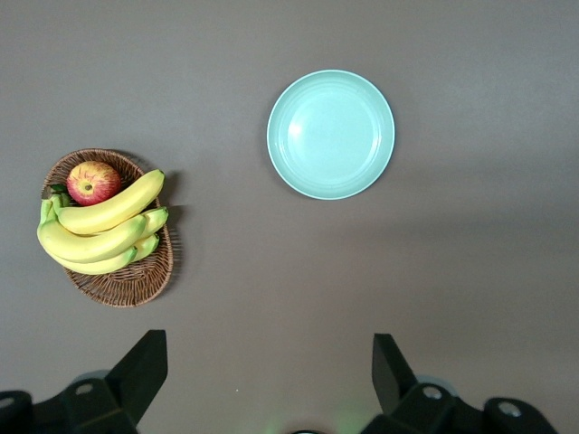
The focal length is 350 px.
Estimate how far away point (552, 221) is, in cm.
58.2
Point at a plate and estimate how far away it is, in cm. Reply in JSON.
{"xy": [330, 126], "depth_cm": 56.2}
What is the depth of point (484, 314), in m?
0.62
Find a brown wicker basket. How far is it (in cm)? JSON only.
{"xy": [133, 285], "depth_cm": 63.4}
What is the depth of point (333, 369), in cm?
66.2
